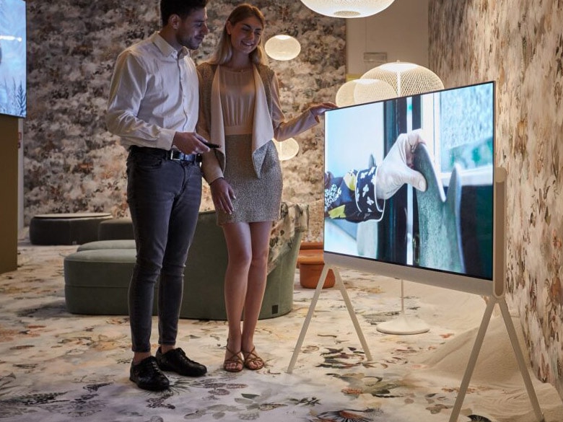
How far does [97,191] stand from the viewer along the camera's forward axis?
9.45 metres

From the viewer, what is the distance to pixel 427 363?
2865mm

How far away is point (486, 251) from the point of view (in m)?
1.94

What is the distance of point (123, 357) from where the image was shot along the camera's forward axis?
122 inches

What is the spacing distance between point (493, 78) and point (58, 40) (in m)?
7.24

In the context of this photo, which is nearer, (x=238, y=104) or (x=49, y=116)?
(x=238, y=104)

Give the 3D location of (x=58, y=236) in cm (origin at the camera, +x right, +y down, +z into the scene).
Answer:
(-247, 29, 828)

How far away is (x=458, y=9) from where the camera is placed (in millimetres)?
5082

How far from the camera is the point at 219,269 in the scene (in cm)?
384

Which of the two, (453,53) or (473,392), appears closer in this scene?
(473,392)

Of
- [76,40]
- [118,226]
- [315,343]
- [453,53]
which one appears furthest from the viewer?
[76,40]

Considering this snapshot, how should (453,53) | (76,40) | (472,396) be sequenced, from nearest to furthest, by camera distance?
(472,396), (453,53), (76,40)

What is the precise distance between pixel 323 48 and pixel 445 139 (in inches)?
281

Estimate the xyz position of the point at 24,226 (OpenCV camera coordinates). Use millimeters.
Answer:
(-3288, 196, 9627)

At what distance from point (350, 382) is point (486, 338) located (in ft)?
1.89

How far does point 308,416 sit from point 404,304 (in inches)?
84.2

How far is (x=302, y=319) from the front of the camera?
12.7 ft

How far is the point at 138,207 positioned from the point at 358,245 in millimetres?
796

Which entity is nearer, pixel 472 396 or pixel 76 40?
pixel 472 396

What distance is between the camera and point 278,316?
3973 mm

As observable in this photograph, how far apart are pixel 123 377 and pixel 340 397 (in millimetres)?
864

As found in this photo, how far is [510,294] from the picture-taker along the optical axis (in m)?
3.22

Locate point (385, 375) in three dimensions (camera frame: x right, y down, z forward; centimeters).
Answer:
(40, 63, 273)
